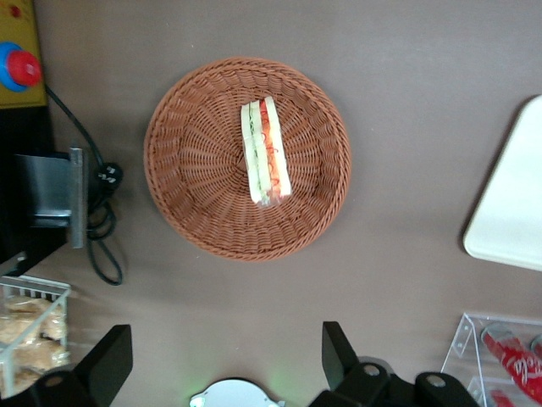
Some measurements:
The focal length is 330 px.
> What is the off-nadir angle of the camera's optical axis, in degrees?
Approx. 20 deg
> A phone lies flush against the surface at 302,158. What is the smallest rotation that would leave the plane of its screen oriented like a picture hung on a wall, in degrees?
Approx. 84 deg
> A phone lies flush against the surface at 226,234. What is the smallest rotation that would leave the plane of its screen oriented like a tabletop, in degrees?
Approx. 52 deg
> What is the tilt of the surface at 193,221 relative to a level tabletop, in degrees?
Approx. 56 deg
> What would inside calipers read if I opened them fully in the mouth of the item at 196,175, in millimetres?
Approx. 273 millimeters
